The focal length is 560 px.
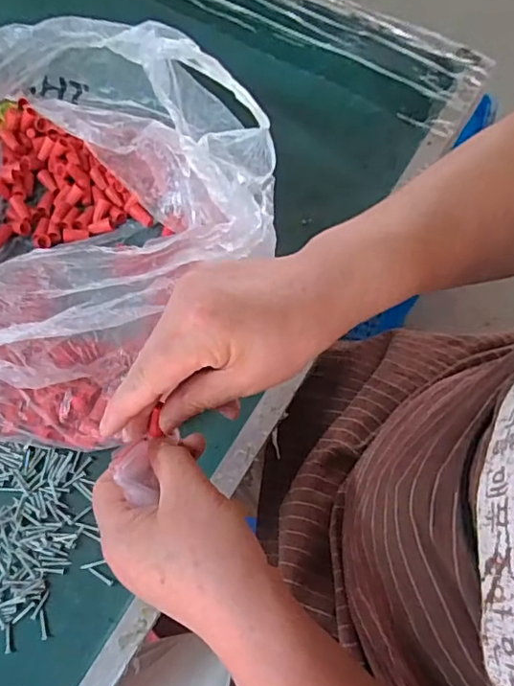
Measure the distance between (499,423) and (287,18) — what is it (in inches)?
20.87

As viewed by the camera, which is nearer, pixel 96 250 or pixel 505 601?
pixel 505 601

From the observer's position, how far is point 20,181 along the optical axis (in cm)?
50.2

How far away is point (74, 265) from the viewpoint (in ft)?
1.120

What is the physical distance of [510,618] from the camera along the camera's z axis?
8.55 inches

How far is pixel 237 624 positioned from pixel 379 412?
0.249 metres

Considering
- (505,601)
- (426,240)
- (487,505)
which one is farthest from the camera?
(426,240)

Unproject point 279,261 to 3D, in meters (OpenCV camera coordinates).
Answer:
(0.010, -0.042, 0.320)

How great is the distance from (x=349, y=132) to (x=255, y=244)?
0.238m

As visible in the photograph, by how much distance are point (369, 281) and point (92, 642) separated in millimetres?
294

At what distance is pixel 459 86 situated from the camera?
619 mm

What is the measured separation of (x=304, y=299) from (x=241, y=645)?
0.543 ft

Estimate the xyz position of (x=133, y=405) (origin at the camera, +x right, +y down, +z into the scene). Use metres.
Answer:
(-0.066, 0.034, 0.282)

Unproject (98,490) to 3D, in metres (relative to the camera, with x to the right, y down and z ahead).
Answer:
(-0.089, 0.082, 0.290)

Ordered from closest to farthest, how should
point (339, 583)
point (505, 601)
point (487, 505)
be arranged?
point (505, 601), point (487, 505), point (339, 583)

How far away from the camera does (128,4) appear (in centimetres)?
63.9

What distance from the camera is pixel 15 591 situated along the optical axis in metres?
0.352

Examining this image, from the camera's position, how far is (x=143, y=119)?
51.9 cm

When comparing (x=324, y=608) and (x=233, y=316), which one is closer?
(x=233, y=316)

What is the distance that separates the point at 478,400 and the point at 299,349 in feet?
0.388

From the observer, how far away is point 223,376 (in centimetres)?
29.0

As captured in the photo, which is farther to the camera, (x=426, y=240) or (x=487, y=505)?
(x=426, y=240)

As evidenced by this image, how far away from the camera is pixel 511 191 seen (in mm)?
337
